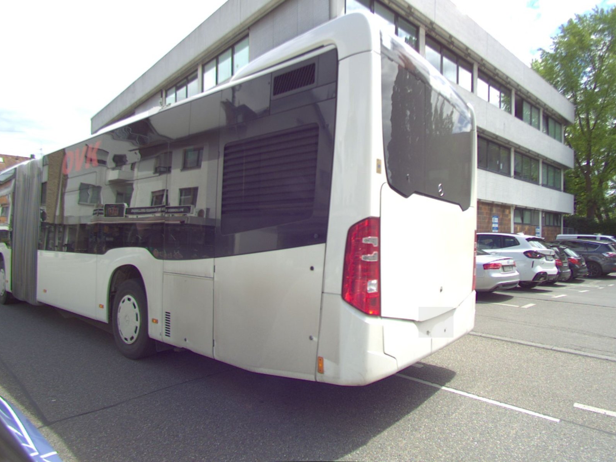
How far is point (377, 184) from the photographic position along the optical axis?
8.57 ft

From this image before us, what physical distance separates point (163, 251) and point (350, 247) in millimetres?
2363

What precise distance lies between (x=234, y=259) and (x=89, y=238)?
367cm

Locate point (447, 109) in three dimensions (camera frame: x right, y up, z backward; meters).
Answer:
(0.82, 0.69, -2.21)

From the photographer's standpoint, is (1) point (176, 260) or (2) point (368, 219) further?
(1) point (176, 260)

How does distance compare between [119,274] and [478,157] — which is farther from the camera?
[119,274]

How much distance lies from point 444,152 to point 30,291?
304 inches

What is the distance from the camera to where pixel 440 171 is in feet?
7.26

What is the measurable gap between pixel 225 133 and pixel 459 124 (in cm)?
218

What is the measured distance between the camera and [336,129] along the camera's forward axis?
288 cm

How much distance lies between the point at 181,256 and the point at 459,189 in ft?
9.12

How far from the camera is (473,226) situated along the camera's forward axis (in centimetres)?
223

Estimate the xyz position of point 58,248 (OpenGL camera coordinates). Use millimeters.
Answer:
(-3911, -261, -6195)

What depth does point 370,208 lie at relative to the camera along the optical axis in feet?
8.49

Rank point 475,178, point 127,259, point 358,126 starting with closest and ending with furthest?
point 475,178, point 358,126, point 127,259

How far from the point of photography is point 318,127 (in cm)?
298

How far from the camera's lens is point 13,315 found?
24.2 feet

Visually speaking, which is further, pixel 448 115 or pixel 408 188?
pixel 408 188

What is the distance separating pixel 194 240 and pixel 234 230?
2.30 ft

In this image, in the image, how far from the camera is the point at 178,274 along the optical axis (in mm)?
4769

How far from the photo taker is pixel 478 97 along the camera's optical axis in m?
2.14

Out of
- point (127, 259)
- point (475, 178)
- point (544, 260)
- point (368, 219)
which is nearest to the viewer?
point (475, 178)

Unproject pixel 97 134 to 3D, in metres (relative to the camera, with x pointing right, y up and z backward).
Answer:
(-2.99, 1.33, -5.58)
